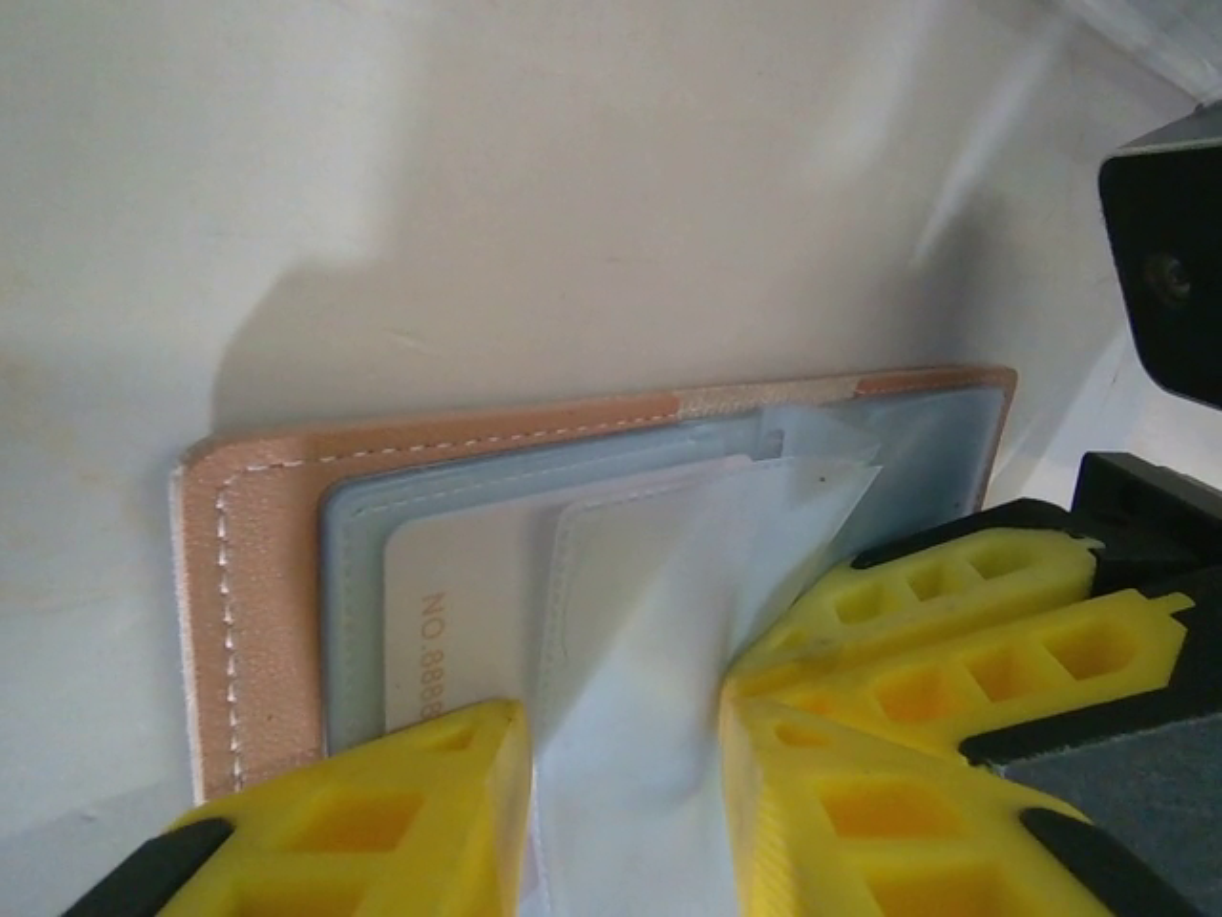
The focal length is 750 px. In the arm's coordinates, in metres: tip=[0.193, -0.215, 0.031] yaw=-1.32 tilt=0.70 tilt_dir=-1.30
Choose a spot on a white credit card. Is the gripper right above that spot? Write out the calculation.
White credit card: pixel (464, 606)
Going straight down, the gripper lands at: (574, 693)
Gap right in the image ≈ -0.013 m
Gap up in the image ≈ 0.020 m
Image right, in the arm's axes = (cos(yaw), sin(yaw)) = (cos(-1.32), sin(-1.32)) = (0.248, -0.969)
Image up, in the arm's axes = (-sin(yaw), cos(yaw)) = (0.969, 0.248)
Move = gap right × image right + gap up × image up = -0.013 × (0.248, -0.969) + 0.020 × (0.969, 0.248) = (0.016, 0.018) m
New position = tip + move = (0.193, -0.215) + (0.016, 0.018) = (0.209, -0.197) m
Distance to move = √(0.016² + 0.018²) = 0.024 m
Lined up (within 0.02 m)? 0.024 ≥ 0.02, so no
